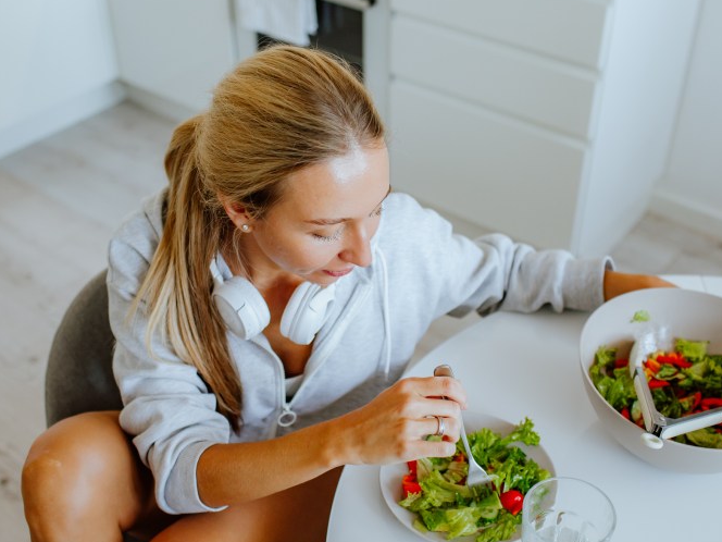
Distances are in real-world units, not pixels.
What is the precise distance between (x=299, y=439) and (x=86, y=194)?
6.81 ft

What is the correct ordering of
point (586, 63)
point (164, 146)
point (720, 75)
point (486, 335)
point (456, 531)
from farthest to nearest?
1. point (164, 146)
2. point (720, 75)
3. point (586, 63)
4. point (486, 335)
5. point (456, 531)

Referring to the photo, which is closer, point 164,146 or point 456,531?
point 456,531

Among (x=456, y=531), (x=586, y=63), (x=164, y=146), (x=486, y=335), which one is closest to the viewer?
(x=456, y=531)

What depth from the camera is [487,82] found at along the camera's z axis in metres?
2.30

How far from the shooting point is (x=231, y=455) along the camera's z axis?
1.07 m

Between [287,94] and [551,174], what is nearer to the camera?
[287,94]

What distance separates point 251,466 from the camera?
3.46 feet

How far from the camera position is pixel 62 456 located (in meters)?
1.11

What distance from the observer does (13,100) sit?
9.79ft

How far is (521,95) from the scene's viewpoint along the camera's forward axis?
226 cm

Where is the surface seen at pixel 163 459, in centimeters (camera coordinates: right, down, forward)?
(-23, 22, 109)

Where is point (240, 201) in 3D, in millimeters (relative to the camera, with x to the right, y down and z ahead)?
(-145, -84, 1113)

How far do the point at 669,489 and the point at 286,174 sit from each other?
0.56 m

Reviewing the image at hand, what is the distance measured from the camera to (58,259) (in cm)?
263

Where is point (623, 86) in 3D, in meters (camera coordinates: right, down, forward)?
(0.64, -0.45, 2.25)

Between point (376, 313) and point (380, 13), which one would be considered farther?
point (380, 13)

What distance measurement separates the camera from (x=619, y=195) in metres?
2.53

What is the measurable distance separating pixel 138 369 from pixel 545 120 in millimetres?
1410

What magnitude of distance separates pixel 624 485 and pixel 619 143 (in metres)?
1.51

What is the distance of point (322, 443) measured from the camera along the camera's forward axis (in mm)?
1029

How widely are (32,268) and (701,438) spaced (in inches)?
81.3

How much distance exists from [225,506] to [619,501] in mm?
459
